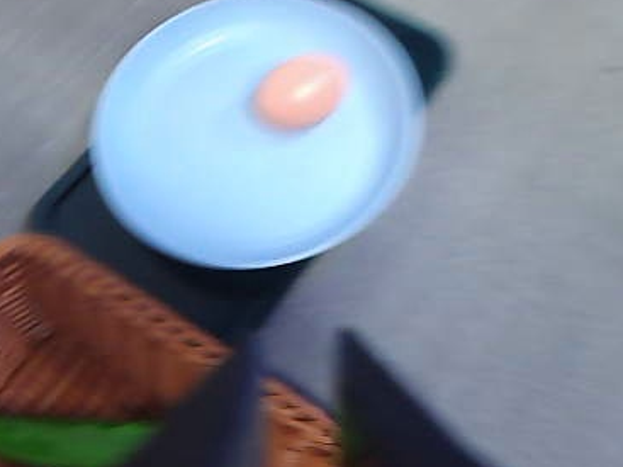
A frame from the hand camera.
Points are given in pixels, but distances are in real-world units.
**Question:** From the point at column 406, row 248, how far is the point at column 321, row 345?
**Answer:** 7.8 cm

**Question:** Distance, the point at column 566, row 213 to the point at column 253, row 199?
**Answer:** 19.2 cm

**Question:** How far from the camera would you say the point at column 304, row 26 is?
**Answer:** 52.2 cm

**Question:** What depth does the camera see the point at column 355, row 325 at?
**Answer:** 45.5 cm

